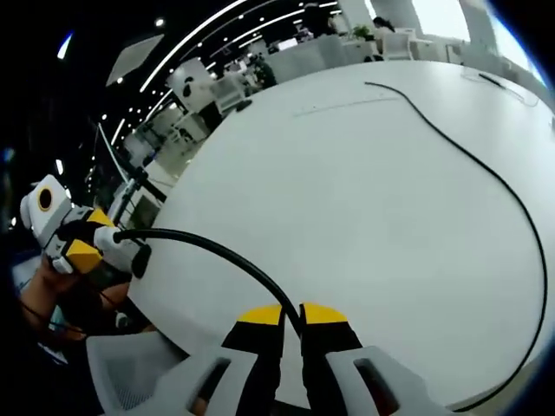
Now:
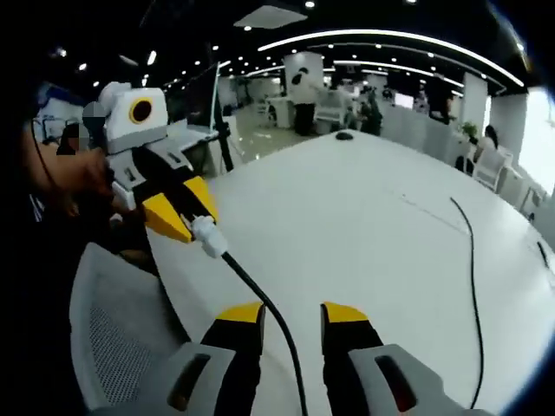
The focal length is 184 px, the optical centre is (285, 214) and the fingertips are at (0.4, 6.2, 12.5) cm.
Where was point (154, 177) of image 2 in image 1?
[71, 234]
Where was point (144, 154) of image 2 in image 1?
[64, 228]
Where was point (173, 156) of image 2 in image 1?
[80, 212]
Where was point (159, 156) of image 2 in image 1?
[72, 221]
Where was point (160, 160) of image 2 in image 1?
[73, 222]
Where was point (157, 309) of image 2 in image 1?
[169, 359]
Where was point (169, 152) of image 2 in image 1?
[77, 213]
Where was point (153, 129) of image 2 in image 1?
[60, 206]
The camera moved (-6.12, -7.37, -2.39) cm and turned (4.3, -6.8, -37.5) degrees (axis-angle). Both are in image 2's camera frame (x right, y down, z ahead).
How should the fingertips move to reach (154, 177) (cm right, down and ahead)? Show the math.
Same point in image 1: (71, 234)
Lens distortion: too large to triangulate
Depth ≈ 16.2 cm
Right of the camera ≈ -14.4 cm
Down from the camera ≈ -4.2 cm
From the fingertips = (right, down, depth) - fingertips = (-14.4, -4.2, 16.2) - (0.4, 6.2, 12.5) = (-14.8, -10.4, 3.7) cm
Is that point where the fingertips would close? no
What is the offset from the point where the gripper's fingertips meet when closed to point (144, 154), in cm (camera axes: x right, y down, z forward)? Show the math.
Same point in image 1: (64, 228)
Lens distortion: too large to triangulate
Depth ≈ 15.0 cm
Right of the camera ≈ -15.6 cm
Down from the camera ≈ -6.7 cm
From the fingertips = (right, down, depth) - fingertips = (-15.6, -6.7, 15.0) - (0.4, 6.2, 12.5) = (-16.0, -12.9, 2.5) cm
Is that point where the fingertips would close? no
